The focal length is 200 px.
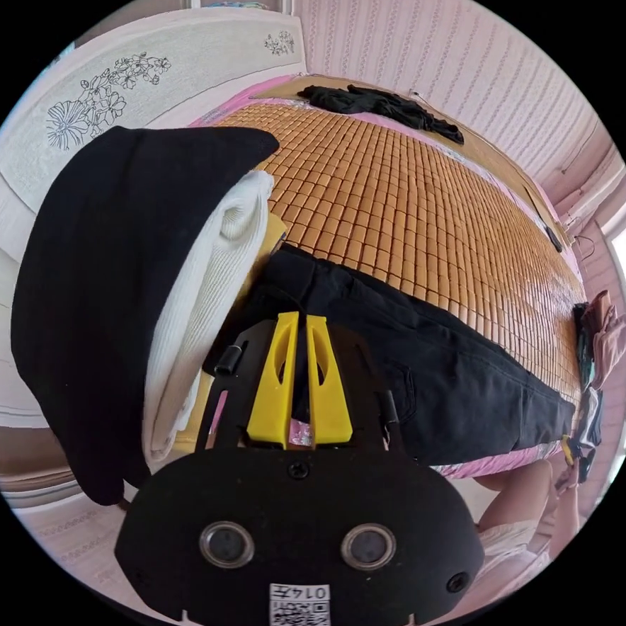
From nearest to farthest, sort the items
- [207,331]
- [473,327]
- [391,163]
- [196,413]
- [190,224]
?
1. [190,224]
2. [207,331]
3. [196,413]
4. [473,327]
5. [391,163]

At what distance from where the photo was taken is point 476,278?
34.2 cm

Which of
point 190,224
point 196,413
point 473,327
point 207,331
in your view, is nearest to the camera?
point 190,224

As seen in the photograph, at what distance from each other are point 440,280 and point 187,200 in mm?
385

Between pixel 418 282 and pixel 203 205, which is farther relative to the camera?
pixel 418 282

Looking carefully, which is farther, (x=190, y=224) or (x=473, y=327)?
(x=473, y=327)

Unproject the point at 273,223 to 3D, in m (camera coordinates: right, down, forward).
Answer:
(-0.046, -0.107, 0.221)

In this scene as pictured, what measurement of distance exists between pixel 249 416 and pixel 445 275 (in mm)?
395

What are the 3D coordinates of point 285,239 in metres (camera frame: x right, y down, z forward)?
(-0.046, -0.121, 0.314)

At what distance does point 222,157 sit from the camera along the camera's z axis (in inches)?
3.77

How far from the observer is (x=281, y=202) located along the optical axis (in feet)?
1.12

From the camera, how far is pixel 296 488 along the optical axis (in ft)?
0.13

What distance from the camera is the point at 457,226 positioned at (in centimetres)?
37.7

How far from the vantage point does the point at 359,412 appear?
68mm

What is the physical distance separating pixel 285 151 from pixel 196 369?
1.730 ft

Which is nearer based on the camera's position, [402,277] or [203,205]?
[203,205]

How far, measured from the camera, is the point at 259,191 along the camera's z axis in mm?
148

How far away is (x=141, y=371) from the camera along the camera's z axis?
0.277 ft

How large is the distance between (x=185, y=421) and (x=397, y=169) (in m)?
0.66

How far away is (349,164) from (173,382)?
0.53 m

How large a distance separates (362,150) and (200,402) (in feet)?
2.15

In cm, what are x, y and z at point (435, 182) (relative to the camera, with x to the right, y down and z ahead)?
(34.5, -36.1, 42.2)

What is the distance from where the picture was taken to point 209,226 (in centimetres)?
10.1
